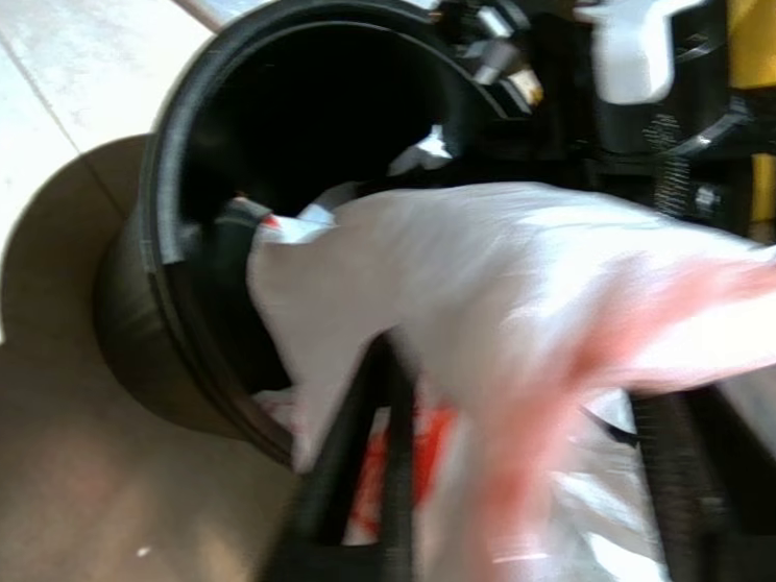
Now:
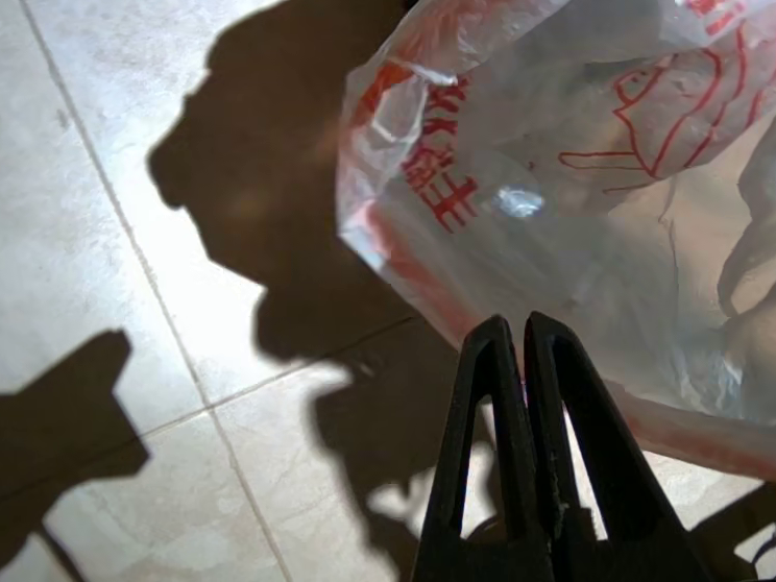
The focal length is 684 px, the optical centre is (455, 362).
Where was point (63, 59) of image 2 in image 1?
out of view
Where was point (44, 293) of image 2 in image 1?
out of view
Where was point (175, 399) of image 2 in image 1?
out of view
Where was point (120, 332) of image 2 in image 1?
out of view
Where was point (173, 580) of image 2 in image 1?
out of view
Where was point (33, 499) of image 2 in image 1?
out of view
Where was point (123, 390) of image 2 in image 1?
out of view
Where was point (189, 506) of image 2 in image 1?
out of view
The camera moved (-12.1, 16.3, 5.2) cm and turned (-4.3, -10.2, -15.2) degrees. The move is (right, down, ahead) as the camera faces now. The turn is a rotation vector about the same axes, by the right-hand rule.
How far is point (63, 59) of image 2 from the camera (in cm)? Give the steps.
In image 1: out of view, so can't triangulate
Depth by eye ≈ 39.0 cm
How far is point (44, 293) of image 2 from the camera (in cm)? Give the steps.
In image 1: out of view, so can't triangulate
Depth by eye ≈ 39.4 cm
